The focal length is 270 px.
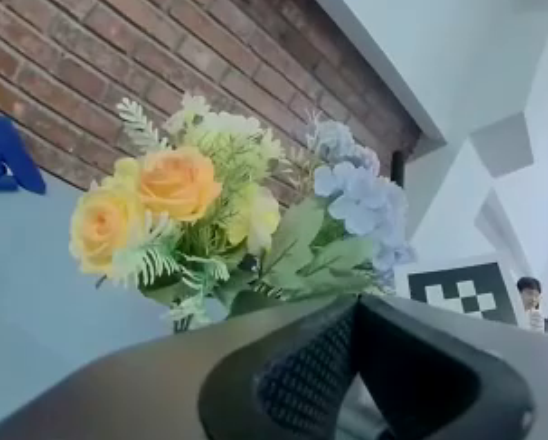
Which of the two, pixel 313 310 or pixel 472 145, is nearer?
pixel 313 310

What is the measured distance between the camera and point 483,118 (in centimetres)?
71.4

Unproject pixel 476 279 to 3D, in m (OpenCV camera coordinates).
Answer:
(0.102, 0.036, 0.118)

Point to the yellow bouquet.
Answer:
(194, 212)

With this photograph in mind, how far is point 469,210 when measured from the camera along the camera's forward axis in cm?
96.8

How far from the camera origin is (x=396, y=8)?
1.697 ft

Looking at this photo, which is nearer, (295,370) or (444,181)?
(295,370)

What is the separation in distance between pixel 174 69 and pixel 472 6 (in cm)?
99.6

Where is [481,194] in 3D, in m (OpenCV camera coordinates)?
(0.906, -0.081, 0.975)

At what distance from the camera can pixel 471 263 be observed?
0.407 feet

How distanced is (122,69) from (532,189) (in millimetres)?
2479

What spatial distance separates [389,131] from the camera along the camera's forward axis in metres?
0.854

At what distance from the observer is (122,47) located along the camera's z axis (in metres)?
0.487

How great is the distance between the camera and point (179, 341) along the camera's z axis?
84 mm

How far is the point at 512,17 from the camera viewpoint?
0.658m

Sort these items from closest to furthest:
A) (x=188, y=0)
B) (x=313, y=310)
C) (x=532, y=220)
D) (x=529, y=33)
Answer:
(x=313, y=310) < (x=188, y=0) < (x=529, y=33) < (x=532, y=220)

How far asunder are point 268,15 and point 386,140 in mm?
564

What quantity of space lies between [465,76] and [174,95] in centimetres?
94.4
